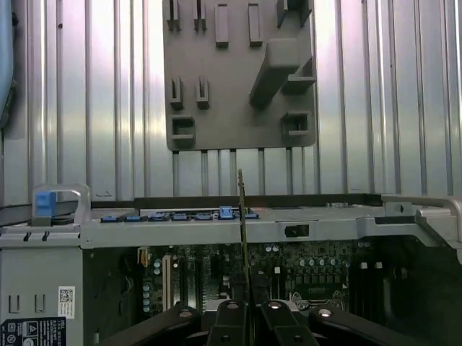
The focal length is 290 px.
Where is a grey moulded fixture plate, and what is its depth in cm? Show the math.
Position in the image: (240, 81)
Opposite edges: (165, 75), (314, 71)
Span in pixels = √((314 − 165)² + (75 − 71)²) = 149 px
Actual span ≈ 20.0 cm
Distance = focal length × actual span ÷ span in pixels = 290 × 20.0 ÷ 149 = 38.9 cm
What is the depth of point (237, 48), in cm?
39.6
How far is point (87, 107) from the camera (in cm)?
39.4
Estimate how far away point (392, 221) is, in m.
0.25
